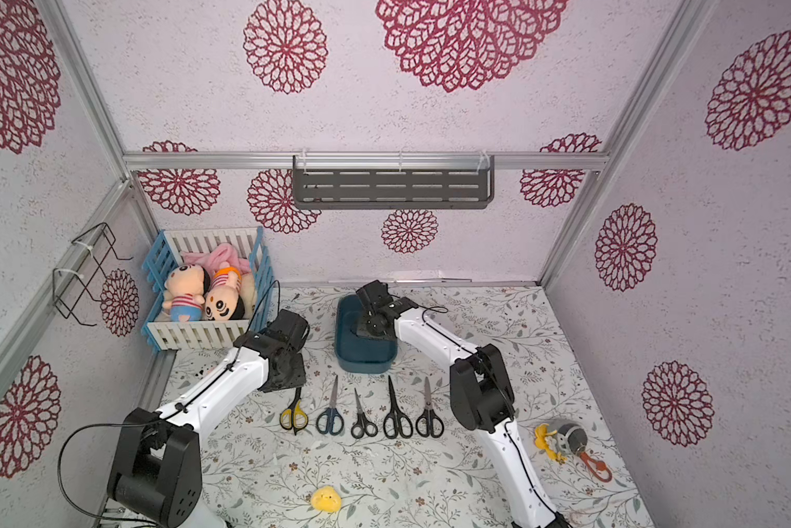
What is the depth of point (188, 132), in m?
0.917
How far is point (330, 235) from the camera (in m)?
1.154
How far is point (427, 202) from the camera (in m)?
0.956
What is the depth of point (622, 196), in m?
0.940
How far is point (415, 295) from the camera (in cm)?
122.7
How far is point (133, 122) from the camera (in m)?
0.897
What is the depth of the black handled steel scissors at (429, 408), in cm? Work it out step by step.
Real span: about 13.9 cm
Edges: (429, 382), (429, 435)
Apparent span = 435 - 382 = 53 px
Focal length: about 390 px
Depth = focal length * real span / apparent span = 390 * 13.9 / 53 = 102.3 cm
